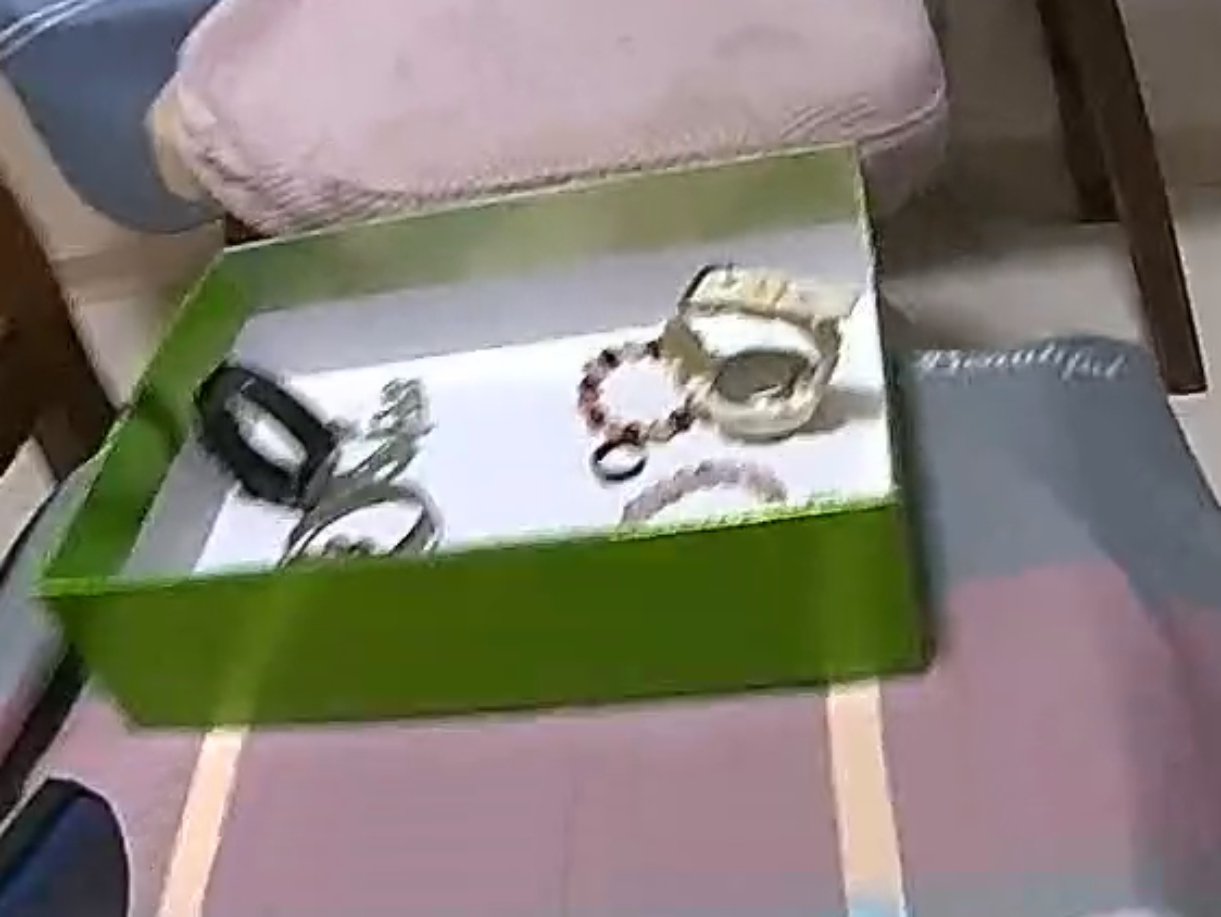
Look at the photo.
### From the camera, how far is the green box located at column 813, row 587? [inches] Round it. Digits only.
15

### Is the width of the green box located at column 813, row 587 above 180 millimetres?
yes

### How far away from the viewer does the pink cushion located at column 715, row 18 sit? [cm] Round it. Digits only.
63

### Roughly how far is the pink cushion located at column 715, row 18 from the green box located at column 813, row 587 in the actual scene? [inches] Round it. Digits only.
14

